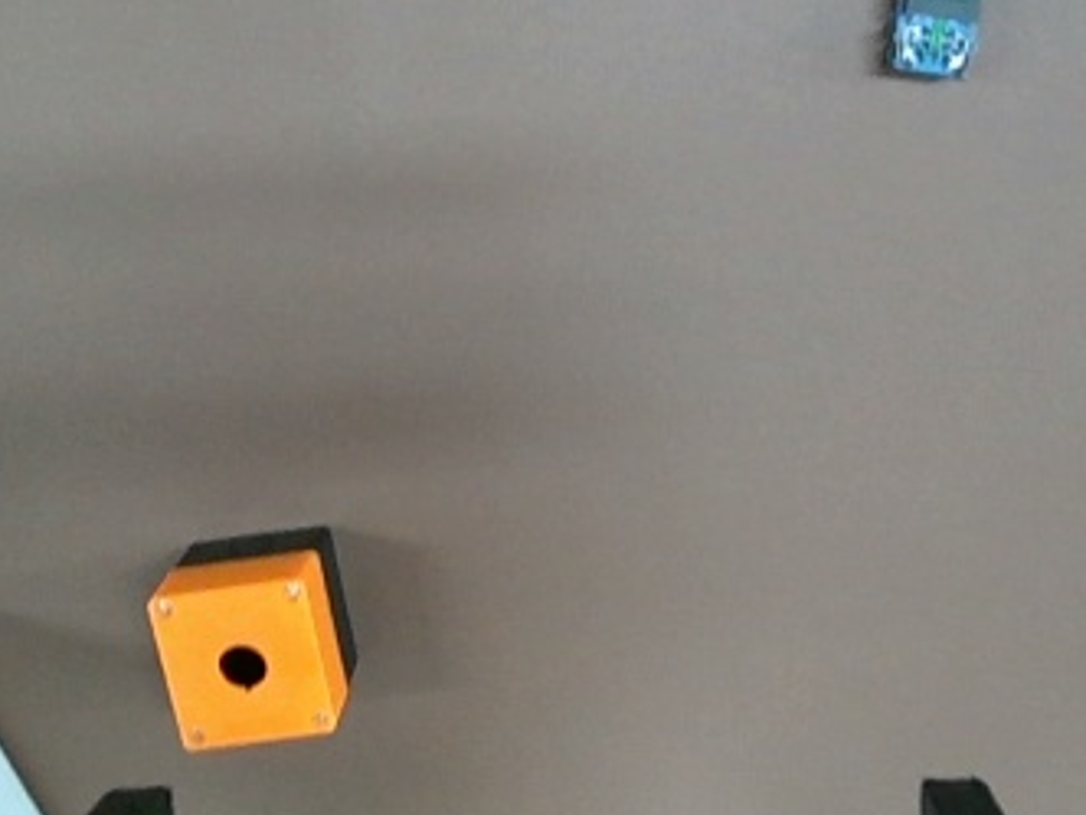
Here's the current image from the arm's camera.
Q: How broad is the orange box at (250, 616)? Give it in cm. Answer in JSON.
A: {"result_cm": 8.6}
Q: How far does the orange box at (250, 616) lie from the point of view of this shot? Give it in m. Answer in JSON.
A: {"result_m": 0.572}
